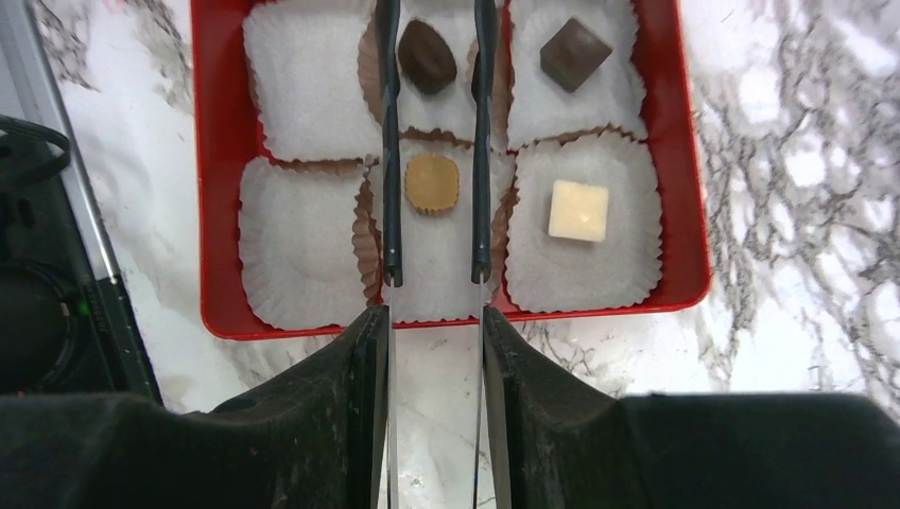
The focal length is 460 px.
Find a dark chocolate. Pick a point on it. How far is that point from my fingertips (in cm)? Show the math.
Where the fingertips would meet: at (436, 315), depth ≈ 14.9 cm
Dark chocolate: at (576, 52), depth ≈ 22.3 cm
Ahead = object depth - fingertip depth = 22.3 - 14.9 = 7.4 cm
Right of the fingertips ≈ 6.6 cm
Down from the fingertips ≈ -11.9 cm
Straight-line distance = √(ahead² + right² + down²) = √(7.4² + 6.6² + (-11.9)²) = 15.5 cm
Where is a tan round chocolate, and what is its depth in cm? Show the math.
Position in the image: (432, 172)
Opposite edges: (431, 154), (431, 214)
Size in pixels = 214 - 154 = 60 px
True size ≈ 2.9 cm
Distance = focal length × true size / size in pixels = 460 × 2.9 / 60 = 22.2 cm
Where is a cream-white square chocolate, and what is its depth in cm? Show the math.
Position in the image: (580, 204)
Opposite edges: (551, 208), (606, 214)
Size in pixels = √((606 - 551)² + (214 - 208)²) = 55 px
True size ≈ 2.6 cm
Distance = focal length × true size / size in pixels = 460 × 2.6 / 55 = 21.7 cm
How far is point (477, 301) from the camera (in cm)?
22.5
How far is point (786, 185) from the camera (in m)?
0.240
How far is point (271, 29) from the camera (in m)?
0.236
